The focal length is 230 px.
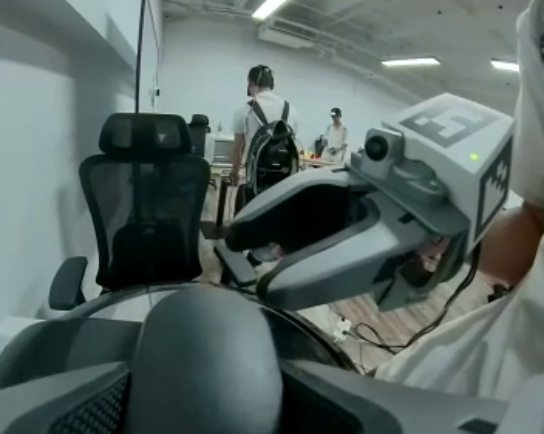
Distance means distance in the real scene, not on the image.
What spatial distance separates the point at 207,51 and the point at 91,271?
4.192m

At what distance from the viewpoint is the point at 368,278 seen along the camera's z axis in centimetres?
12.1

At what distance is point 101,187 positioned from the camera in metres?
0.728

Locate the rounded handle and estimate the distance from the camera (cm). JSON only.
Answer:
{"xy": [206, 396], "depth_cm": 7.2}

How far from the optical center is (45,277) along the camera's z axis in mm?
544

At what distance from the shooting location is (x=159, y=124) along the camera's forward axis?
800mm

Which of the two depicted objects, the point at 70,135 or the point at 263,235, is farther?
the point at 70,135

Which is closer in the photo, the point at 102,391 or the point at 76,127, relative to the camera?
the point at 102,391

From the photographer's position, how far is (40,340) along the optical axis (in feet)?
0.249

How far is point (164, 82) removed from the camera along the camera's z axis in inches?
137.25

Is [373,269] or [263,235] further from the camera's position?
[263,235]

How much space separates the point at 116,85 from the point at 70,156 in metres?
0.986

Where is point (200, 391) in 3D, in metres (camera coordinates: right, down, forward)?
(-0.025, 0.069, 0.073)

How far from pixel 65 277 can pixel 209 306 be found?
2.205ft

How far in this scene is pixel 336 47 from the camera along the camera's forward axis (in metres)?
4.374

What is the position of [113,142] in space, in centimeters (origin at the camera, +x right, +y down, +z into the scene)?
(-56.5, -29.8, 72.5)

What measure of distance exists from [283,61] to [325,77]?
2.894ft

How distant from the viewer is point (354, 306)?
76.18 inches
